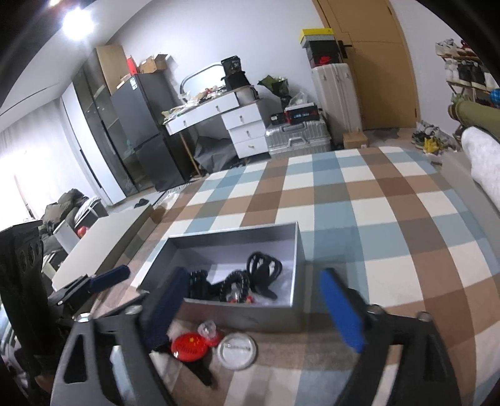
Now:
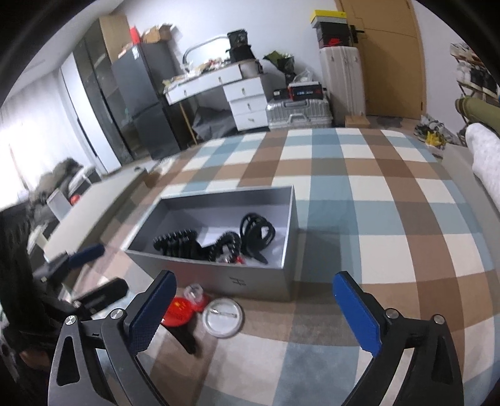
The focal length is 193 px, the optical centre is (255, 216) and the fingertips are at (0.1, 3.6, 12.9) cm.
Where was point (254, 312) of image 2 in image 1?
[266, 344]
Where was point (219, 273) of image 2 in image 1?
[230, 312]
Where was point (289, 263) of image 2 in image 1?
[298, 297]
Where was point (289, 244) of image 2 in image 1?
[296, 279]
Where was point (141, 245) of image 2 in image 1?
[153, 284]
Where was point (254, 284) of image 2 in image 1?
[265, 319]
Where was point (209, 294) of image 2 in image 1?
[223, 330]
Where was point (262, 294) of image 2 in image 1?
[274, 327]
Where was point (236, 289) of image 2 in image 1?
[248, 324]
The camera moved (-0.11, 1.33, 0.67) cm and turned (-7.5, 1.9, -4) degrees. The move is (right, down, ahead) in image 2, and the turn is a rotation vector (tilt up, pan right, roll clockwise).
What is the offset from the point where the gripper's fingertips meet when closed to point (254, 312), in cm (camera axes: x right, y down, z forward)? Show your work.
Same point in image 1: (266, 344)
Lens distortion: too large to triangulate
Depth ≈ 17.2 cm
Right of the camera ≈ -0.1 cm
Down from the camera ≈ 9.3 cm
Offset = (right, down, depth) - fingertips = (-0.1, 9.3, 17.2) - (0.1, 3.6, 12.9) = (-0.2, 5.7, 4.3) cm
Between the fingers? no
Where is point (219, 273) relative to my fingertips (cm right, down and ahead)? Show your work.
Same point in image 1: (230, 312)
Lens distortion: small
Without the rotation = (230, 312) rotated by (7.5, -1.9, 4) degrees = (219, 281)
Shift in y = 281 - 273 = 8 px, too small to triangulate
Depth ≈ 15.5 cm
Right of the camera ≈ -3.1 cm
Down from the camera ≈ 4.8 cm
Offset = (right, down, depth) - fingertips = (-3.1, 4.8, 15.5) - (0.1, 3.6, 12.9) = (-3.2, 1.2, 2.6) cm
Between the fingers? no
